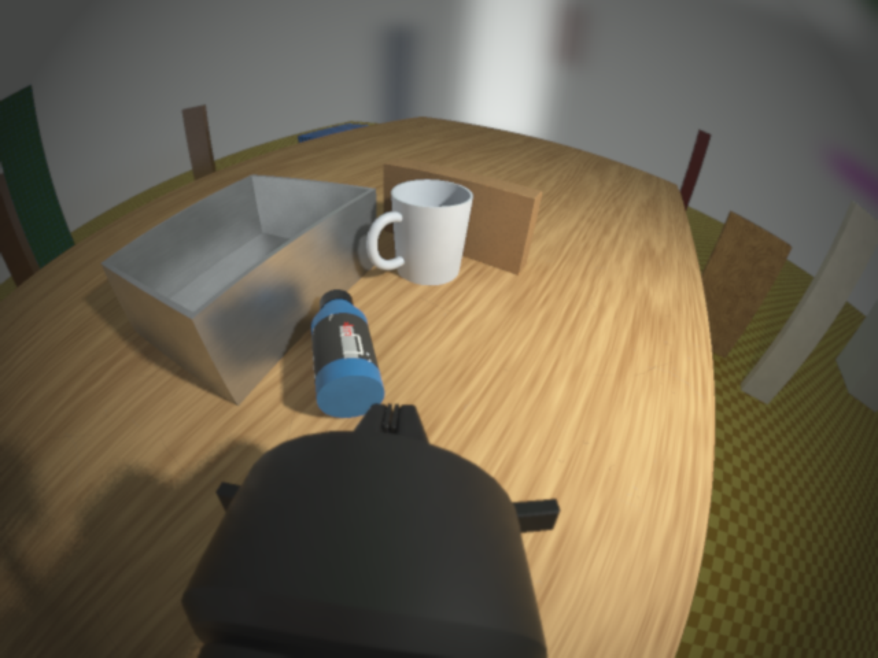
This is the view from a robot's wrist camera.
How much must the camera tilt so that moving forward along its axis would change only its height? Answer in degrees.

48°.

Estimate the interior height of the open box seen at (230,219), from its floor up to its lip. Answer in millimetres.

84 mm.

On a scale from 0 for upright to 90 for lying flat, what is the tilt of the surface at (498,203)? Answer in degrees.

0°.

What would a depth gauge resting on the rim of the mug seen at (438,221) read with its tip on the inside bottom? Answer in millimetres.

86 mm.

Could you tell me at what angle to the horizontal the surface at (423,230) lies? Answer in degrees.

87°.

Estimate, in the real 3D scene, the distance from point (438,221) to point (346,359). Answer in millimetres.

159 mm.

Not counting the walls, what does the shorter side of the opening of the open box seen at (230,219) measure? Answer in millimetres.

182 mm.

